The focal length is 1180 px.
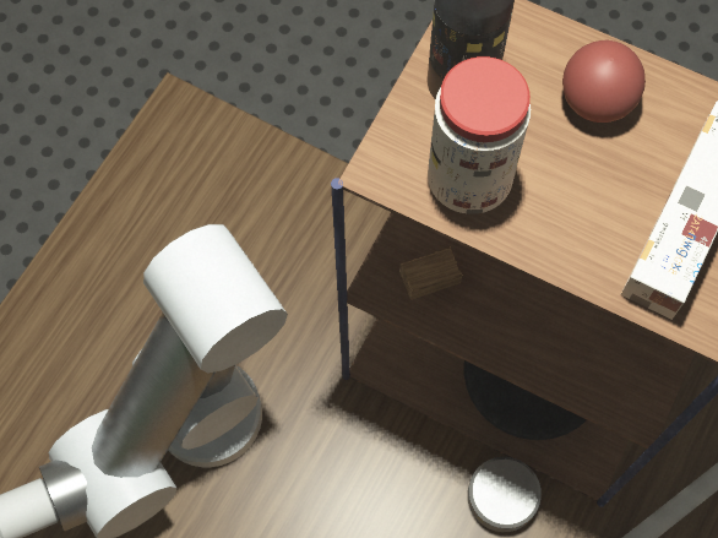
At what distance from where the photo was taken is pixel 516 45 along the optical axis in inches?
39.90

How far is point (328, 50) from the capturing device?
2.716 metres

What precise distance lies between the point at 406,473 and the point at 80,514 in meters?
0.392

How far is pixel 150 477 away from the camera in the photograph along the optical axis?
1264 mm

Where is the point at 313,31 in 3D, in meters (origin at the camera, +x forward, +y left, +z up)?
(2.736, 0.107, 0.552)

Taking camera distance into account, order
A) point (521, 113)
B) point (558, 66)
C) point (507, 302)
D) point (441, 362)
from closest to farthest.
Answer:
point (521, 113) < point (558, 66) < point (507, 302) < point (441, 362)

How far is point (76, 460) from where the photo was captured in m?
1.264

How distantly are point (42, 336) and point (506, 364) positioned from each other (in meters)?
0.629

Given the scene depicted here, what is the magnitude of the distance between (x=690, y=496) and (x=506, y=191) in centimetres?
62.1

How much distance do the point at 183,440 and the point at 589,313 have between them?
457 millimetres

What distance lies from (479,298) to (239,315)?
0.264m

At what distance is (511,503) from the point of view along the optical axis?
1.376 metres

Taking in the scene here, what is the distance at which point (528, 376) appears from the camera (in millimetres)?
1183

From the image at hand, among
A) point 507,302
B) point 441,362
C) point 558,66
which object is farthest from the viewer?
point 441,362

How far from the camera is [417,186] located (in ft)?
3.161

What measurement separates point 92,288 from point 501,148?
81.0 cm

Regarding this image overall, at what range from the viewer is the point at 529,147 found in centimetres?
97.7

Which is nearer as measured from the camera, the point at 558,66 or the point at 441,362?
the point at 558,66

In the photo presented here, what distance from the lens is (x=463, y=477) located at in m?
1.422

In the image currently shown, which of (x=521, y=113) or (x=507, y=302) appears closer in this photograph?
(x=521, y=113)

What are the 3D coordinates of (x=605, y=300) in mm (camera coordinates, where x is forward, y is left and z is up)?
(926, -195, -25)

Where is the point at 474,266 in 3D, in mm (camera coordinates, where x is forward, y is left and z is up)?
(1228, -121, 3)
